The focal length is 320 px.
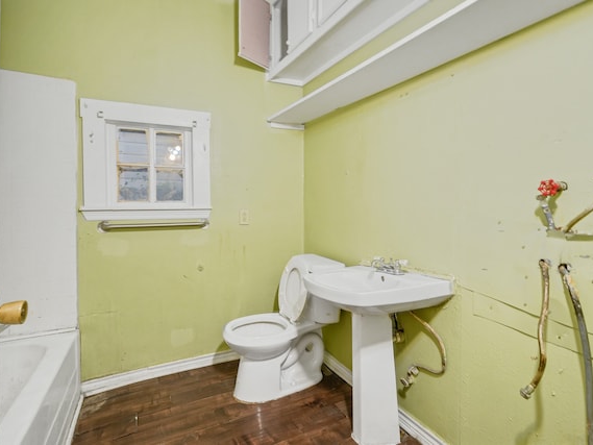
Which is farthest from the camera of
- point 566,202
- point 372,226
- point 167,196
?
point 167,196

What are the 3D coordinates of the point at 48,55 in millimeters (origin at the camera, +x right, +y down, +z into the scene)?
(-1427, -961, 1907)

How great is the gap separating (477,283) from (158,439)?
1710 millimetres

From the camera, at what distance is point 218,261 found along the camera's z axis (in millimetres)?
2368

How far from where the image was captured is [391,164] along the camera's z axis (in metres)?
1.76

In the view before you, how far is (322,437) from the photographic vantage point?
1643mm

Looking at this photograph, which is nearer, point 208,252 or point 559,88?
point 559,88

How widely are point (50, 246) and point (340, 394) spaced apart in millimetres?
1934

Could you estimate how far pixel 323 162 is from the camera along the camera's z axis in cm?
235

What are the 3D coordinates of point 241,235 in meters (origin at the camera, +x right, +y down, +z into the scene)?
(-0.41, 0.09, 2.43)

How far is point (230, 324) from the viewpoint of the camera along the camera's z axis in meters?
2.09

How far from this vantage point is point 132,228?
83.9 inches

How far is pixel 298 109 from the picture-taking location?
7.11 feet

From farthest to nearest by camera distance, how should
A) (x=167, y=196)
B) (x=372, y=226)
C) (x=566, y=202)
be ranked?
(x=167, y=196) > (x=372, y=226) > (x=566, y=202)

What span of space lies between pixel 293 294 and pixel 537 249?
142cm

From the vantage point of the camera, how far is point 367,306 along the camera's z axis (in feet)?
4.29

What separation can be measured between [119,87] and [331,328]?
2.13m

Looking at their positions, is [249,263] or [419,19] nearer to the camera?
[419,19]

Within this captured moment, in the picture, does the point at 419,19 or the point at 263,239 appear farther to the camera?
the point at 263,239

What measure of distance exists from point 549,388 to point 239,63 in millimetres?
2491

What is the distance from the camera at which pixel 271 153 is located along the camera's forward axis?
8.16 ft

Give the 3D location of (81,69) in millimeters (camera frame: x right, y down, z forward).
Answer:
(-1282, -916, 1975)

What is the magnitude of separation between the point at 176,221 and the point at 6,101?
1.08 m
